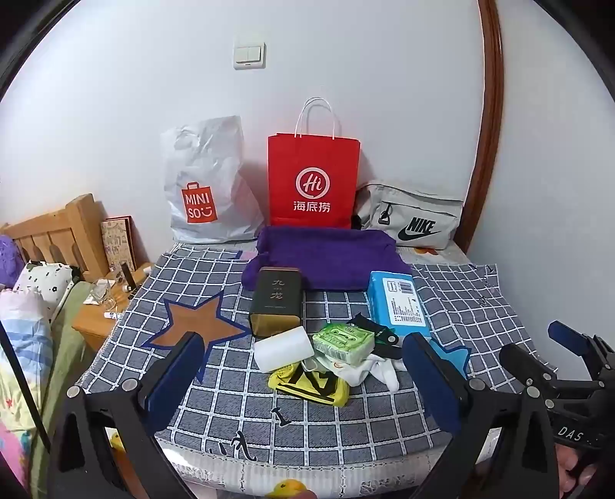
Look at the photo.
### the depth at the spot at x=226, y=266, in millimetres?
about 526 mm

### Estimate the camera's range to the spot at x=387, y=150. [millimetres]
about 630 mm

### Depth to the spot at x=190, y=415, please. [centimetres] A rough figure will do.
about 25 cm

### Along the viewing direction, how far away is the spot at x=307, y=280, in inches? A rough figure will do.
about 18 in

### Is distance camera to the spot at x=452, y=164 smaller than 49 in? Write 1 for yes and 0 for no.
1

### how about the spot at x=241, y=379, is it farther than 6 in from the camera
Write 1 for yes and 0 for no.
1

